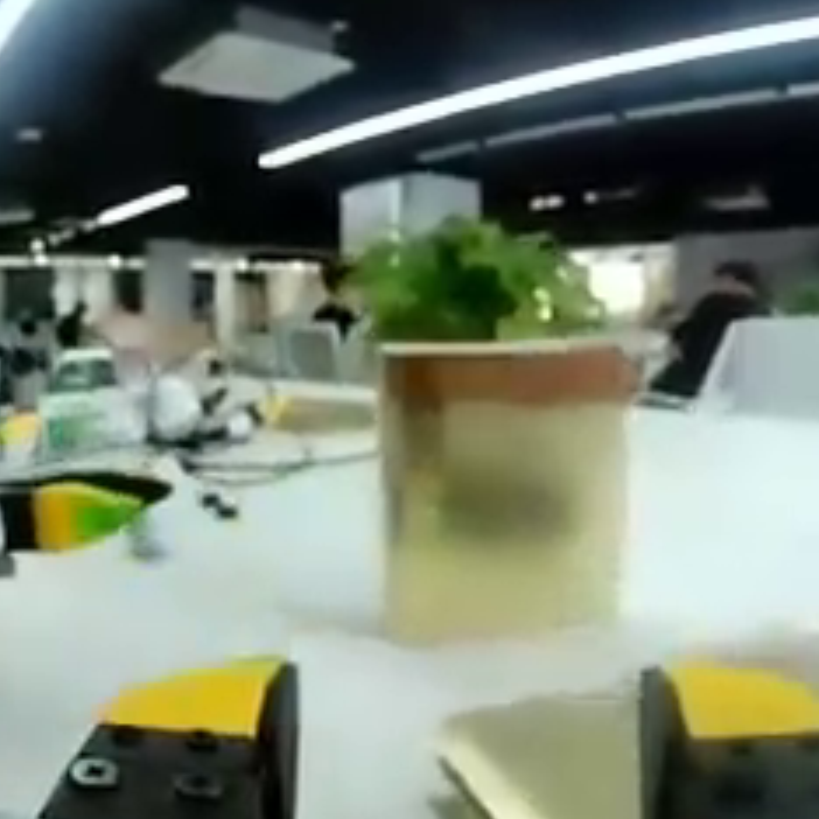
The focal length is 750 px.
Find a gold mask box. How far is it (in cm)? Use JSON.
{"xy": [544, 806], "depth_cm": 15.4}
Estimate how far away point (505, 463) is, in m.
0.369
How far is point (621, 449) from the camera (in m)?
0.385
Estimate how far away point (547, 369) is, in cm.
36.7
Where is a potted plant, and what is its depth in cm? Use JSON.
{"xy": [505, 404], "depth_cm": 36.5}
